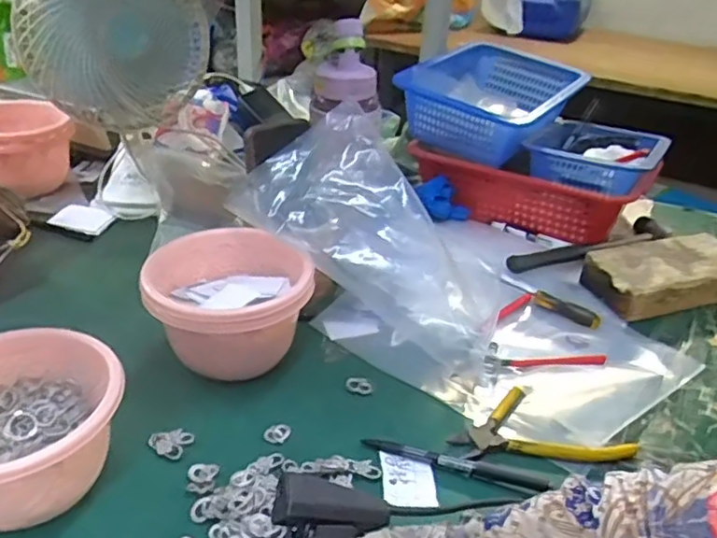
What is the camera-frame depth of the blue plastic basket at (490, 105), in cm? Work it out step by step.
Edges: (393, 76), (553, 120)
Actual size across the line of sight ≈ 23.8 cm
Size in pixels = √((553 − 393)² + (120 − 76)²) = 166 px
Focal length ≈ 640 px
Depth = focal length × actual size / size in pixels = 640 × 23.8 / 166 = 91.8 cm
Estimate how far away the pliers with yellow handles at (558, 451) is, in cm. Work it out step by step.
Edges: (448, 439), (639, 445)
Actual size across the line of sight ≈ 16.4 cm
Size in pixels = √((639 − 448)² + (445 − 439)²) = 191 px
Depth = focal length × actual size / size in pixels = 640 × 16.4 / 191 = 55.0 cm
